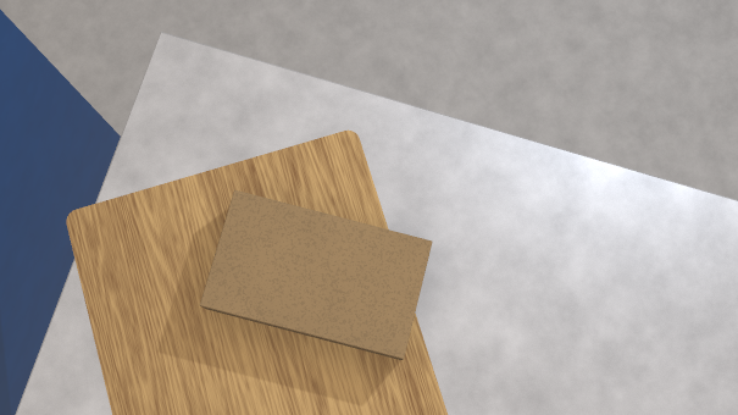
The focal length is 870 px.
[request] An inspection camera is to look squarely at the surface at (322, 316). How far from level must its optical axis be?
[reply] approximately 90 degrees
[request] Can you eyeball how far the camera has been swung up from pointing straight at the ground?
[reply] approximately 11 degrees
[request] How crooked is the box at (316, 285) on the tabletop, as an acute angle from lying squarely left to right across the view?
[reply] approximately 15 degrees
